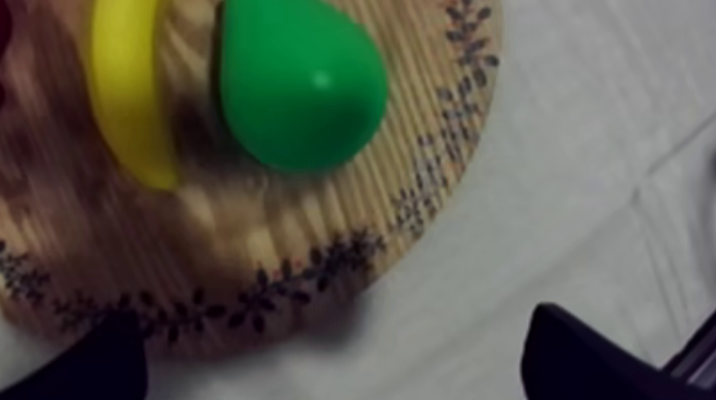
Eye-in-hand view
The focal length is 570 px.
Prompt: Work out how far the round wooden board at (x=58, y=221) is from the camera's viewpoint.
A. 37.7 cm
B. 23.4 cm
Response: B

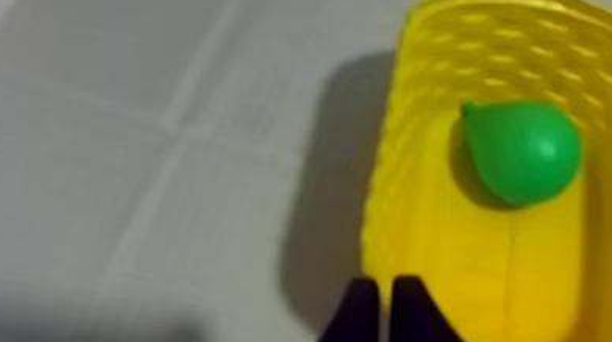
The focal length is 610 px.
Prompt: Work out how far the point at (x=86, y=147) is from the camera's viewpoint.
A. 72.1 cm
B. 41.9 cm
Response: B

